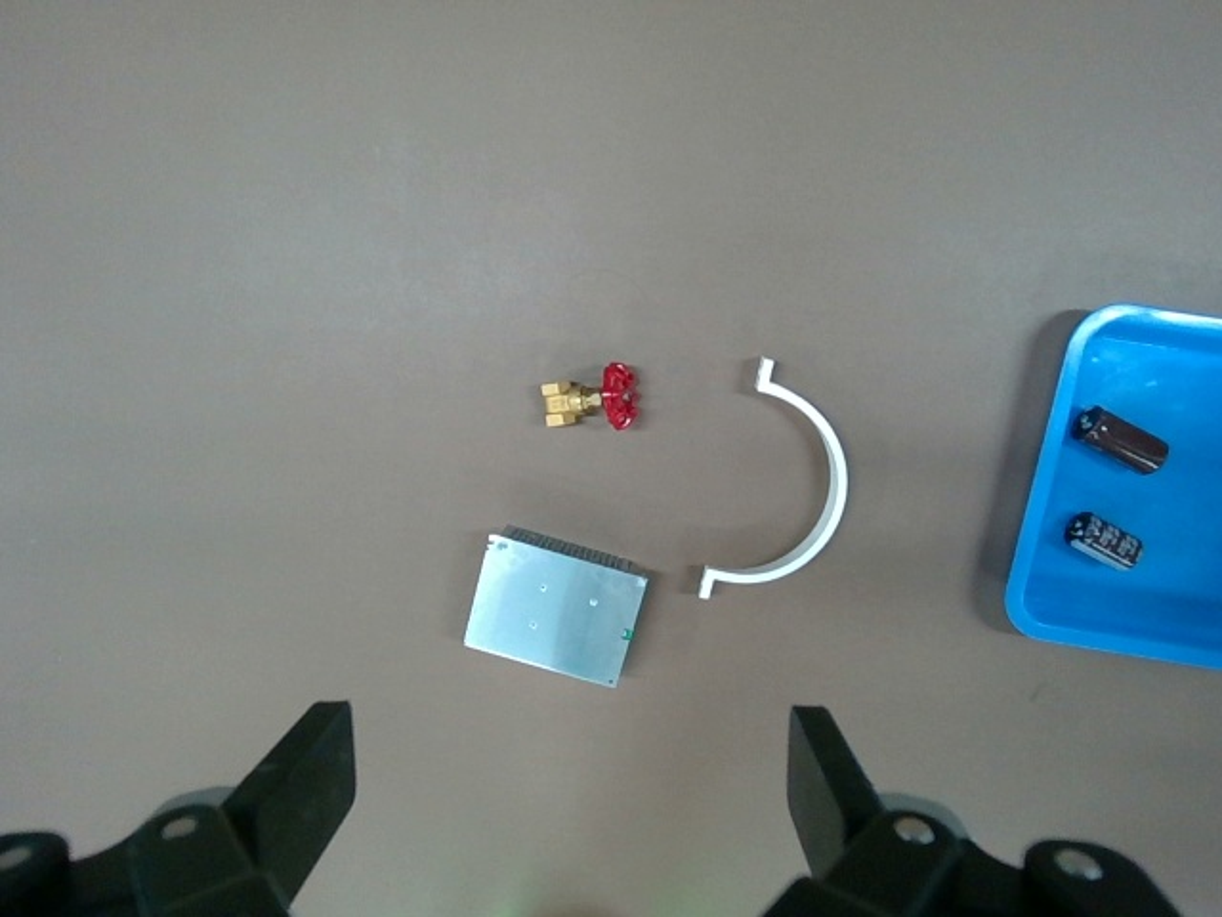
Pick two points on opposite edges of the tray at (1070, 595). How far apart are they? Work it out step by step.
Physical size ≈ 26.9 cm
Edges: (1113, 306), (1113, 652)
Apparent size = 652 - 306 = 346 px
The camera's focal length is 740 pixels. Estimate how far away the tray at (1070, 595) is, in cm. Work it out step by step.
Depth = focal length * physical size / apparent size = 740 * 26.9 / 346 = 57.5 cm
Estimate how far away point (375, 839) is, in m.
0.680
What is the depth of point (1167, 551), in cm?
59.2
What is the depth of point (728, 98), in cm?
55.8
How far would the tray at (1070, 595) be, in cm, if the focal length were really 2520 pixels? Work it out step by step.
Depth = focal length * physical size / apparent size = 2520 * 26.9 / 346 = 195.9 cm
